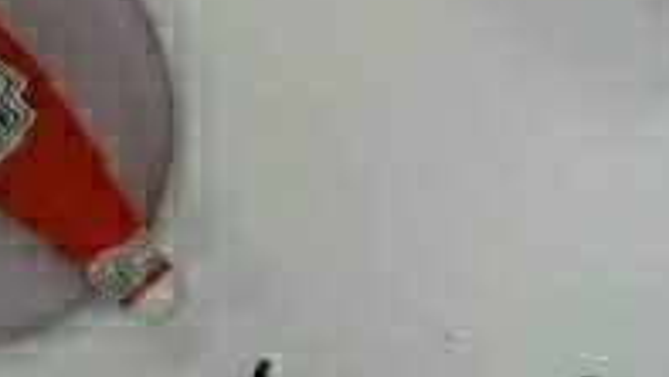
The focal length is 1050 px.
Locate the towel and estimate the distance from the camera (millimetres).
no towel in this image
